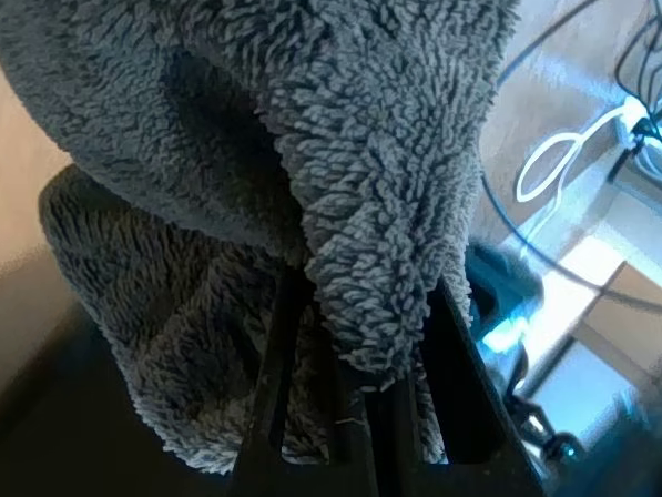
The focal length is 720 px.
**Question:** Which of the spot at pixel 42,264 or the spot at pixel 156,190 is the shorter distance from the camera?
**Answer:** The spot at pixel 156,190 is closer.

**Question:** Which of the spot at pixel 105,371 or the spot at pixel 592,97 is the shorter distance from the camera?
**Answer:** The spot at pixel 105,371 is closer.

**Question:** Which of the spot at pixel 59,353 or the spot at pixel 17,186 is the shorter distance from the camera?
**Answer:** The spot at pixel 17,186 is closer.

